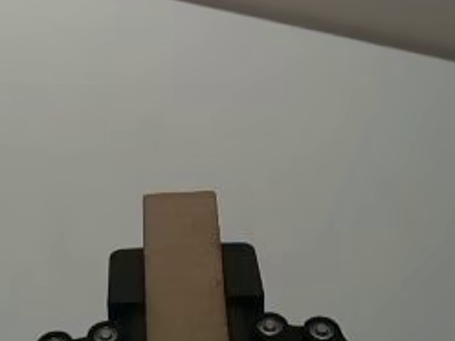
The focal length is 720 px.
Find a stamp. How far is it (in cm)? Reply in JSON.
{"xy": [182, 275], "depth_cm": 15.4}
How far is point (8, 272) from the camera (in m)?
0.291
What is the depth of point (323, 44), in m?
0.452
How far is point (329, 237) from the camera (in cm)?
32.6
